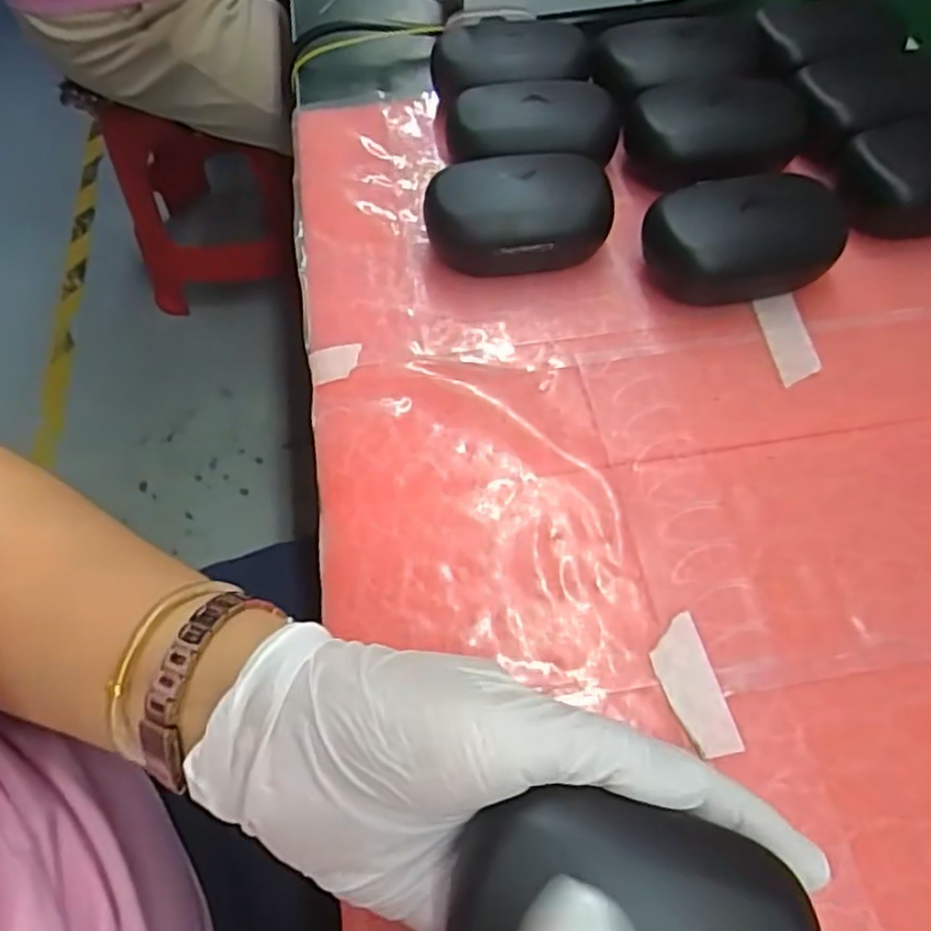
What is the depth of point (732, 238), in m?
0.308
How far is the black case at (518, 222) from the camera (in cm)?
34.1
